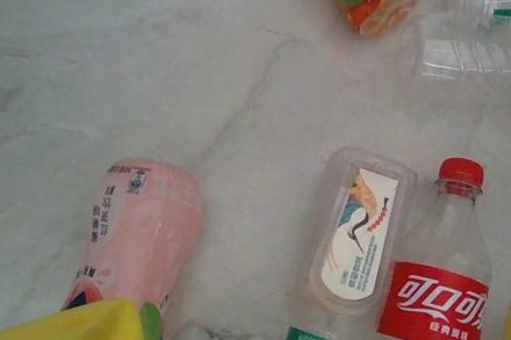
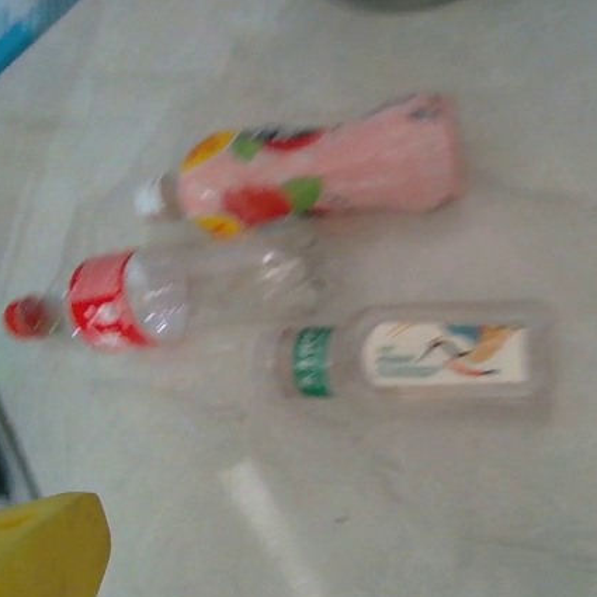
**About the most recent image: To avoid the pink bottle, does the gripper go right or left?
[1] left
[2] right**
[1] left

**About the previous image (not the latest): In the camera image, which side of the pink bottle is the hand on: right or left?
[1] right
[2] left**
[1] right

